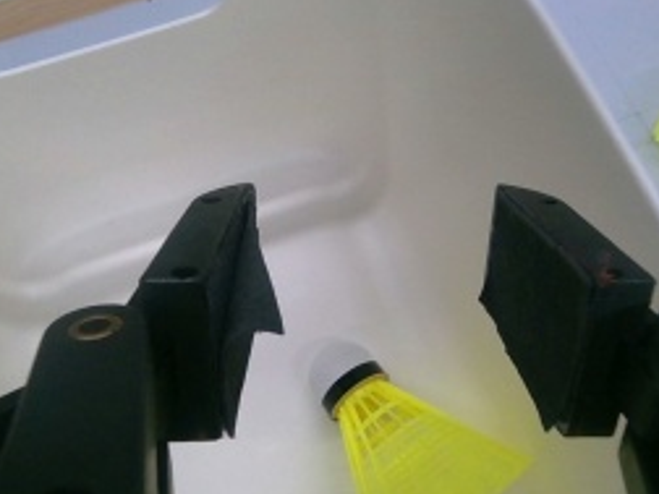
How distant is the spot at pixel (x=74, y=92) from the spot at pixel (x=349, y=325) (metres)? 0.134 metres
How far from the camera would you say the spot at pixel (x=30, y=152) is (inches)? 8.1 inches
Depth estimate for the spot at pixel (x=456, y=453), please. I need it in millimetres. 198 millimetres
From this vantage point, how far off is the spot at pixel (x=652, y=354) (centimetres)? 7.6 centimetres
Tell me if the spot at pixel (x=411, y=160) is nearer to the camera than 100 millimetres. nope
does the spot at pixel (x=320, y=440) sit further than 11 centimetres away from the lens yep
